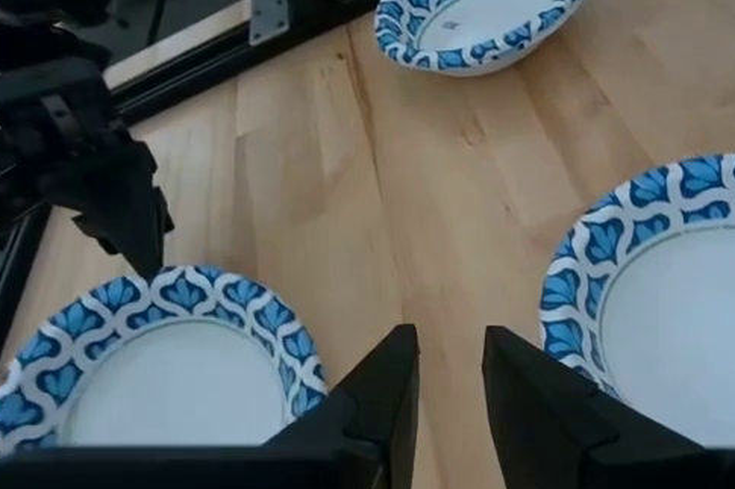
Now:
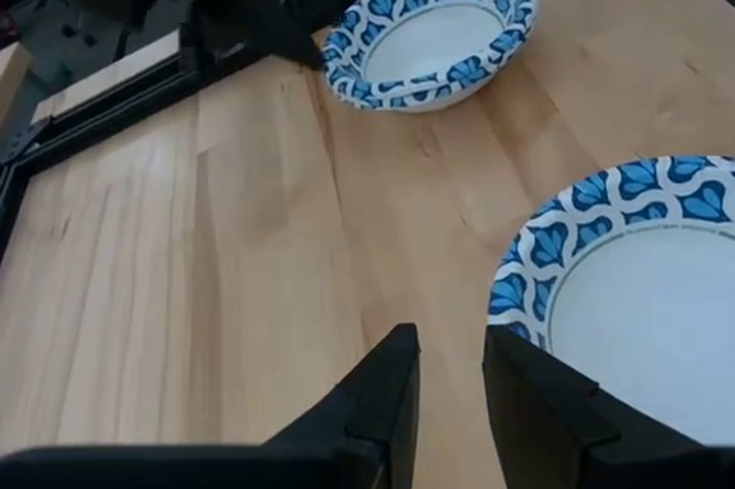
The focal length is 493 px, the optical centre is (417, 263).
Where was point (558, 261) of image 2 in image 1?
[612, 258]
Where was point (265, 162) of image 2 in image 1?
[304, 148]
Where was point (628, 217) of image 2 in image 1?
[687, 215]
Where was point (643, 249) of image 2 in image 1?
[701, 249]
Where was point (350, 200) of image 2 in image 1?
[391, 189]
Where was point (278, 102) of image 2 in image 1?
[317, 87]
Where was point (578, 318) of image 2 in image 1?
[631, 318]
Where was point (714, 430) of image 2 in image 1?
out of view
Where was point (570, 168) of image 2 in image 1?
[620, 161]
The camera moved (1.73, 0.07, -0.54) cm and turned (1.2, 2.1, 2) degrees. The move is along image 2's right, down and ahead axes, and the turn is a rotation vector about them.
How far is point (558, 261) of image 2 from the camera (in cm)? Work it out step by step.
Match in image 1: (612, 258)
Lens distortion: small
Without the rotation = (612, 258) rotated by (-1.2, -2.1, -2) degrees = (591, 262)
Disparity in x = 591 - 558 = 33 px
Pixels from centre = 591 - 417 = 174 px
Depth = (focal length · move right - pixels from centre · move ahead) / disparity = (493 · 1.73 - 174 · (-0.54)) / 33 = (852.89 - (-93.96)) / 33 = 946.85 / 33 = 28.7 cm
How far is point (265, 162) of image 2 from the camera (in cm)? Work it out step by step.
Match in image 1: (304, 148)
Lens distortion: small
Without the rotation = (304, 148) rotated by (-1.2, -2.1, -2) degrees = (282, 162)
Disparity in x = 282 - 265 = 17 px
Pixels from centre = 282 - 417 = -135 px
Depth = (focal length · move right - pixels from centre · move ahead) / disparity = (493 · 1.73 - (-135) · (-0.54)) / 17 = (852.89 - 72.9) / 17 = 779.99 / 17 = 45.9 cm
